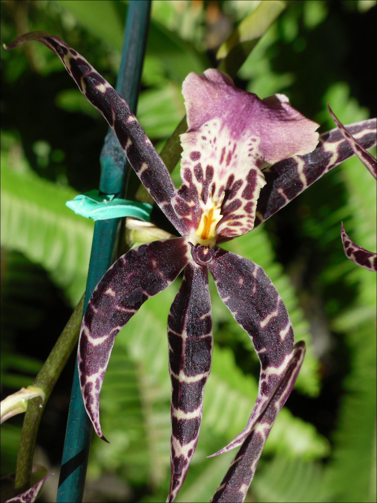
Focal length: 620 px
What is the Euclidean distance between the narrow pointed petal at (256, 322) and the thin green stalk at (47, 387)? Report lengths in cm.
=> 6.9 cm
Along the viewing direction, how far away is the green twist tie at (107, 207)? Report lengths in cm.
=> 20.0 cm
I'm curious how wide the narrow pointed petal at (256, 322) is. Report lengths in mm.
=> 15 mm
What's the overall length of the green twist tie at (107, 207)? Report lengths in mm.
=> 28 mm
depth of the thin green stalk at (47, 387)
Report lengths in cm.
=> 19.6 cm
